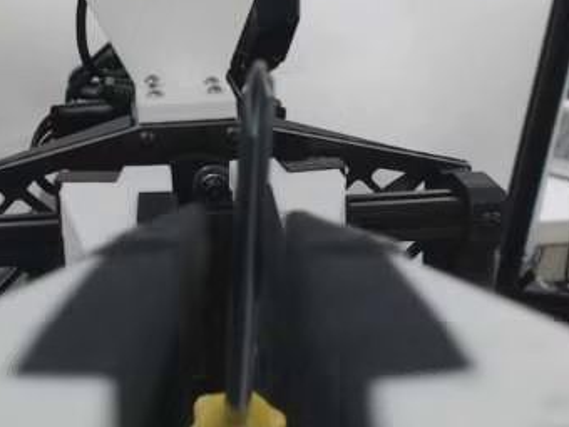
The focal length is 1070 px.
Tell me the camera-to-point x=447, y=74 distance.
857 millimetres

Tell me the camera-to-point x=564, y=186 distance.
1139 millimetres

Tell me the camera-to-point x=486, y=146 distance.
874 millimetres

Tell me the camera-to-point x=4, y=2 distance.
821 millimetres

